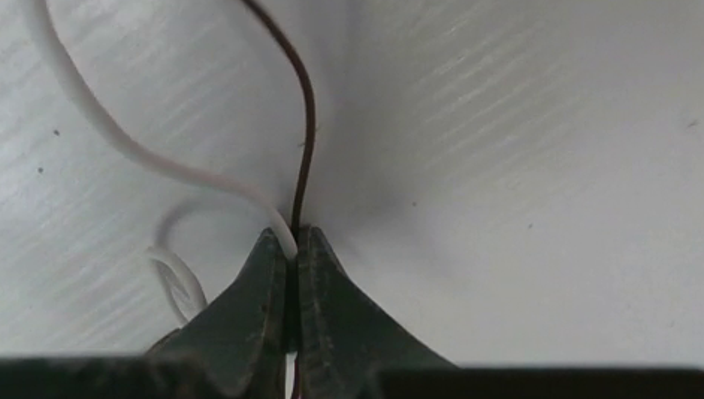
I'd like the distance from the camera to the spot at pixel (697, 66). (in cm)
roughly 13.5 cm
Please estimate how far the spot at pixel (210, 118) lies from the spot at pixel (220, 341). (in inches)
roughly 2.4 in
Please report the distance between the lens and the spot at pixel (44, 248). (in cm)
roughly 14.4 cm
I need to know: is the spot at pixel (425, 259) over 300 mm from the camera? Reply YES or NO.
NO
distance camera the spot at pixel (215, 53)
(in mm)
roughly 119 mm
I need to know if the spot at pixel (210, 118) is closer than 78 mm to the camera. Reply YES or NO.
NO
